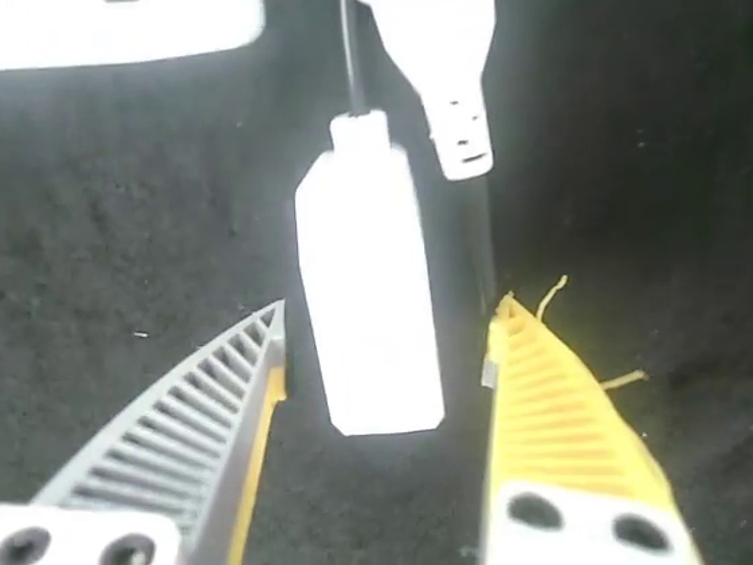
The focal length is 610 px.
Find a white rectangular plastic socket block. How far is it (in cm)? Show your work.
Pixel: (348, 185)
Opposite edges: (343, 115), (385, 432)
Size in pixels = sqrt((385 - 343)^2 + (432 - 115)^2) = 320 px
Physical size ≈ 6.2 cm
Distance from the camera = focal length * physical size / size in pixels = 610 * 6.2 / 320 = 11.8 cm
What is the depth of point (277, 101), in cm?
11.7
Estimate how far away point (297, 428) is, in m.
0.147
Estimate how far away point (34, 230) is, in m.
0.128
